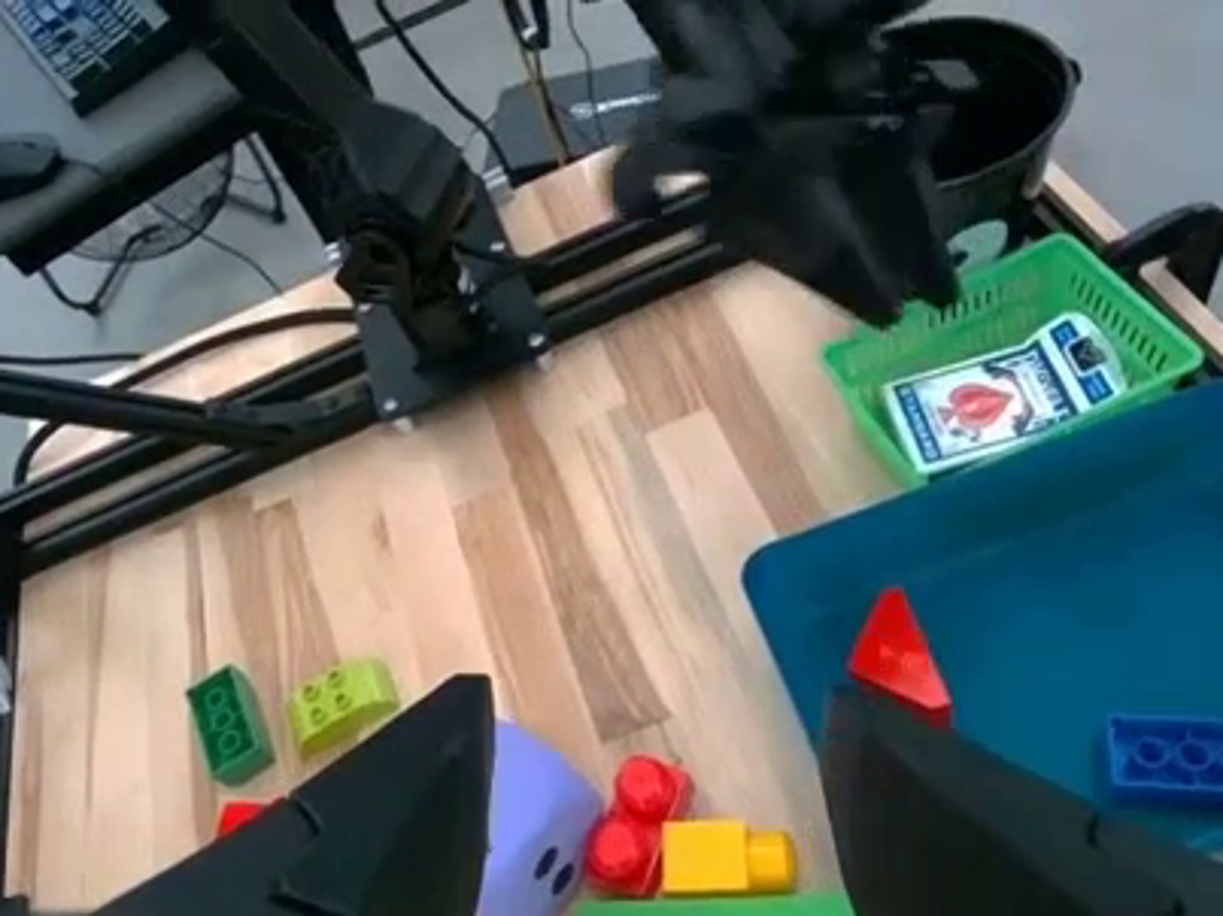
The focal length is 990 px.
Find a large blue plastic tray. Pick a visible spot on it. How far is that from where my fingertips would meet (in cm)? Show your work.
Where the fingertips would meet: pixel (659, 718), depth ~ 10.9 cm
Large blue plastic tray: pixel (1160, 565), depth ~ 48.0 cm
Ahead = object depth - fingertip depth = 48.0 - 10.9 = 37.1 cm
Right of the fingertips ~ 28.2 cm
Down from the fingertips ~ -1.1 cm
Distance = sqrt(ahead**2 + right**2 + down**2) = sqrt(37.1**2 + 28.2**2 + (-1.1)**2) = 46.6 cm
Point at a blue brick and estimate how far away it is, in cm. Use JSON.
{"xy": [1182, 759], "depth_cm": 40.9}
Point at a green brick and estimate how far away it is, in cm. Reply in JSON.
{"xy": [223, 702], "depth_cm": 57.2}
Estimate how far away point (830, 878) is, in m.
0.45
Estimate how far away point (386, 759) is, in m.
0.08
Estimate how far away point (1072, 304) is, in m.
0.54
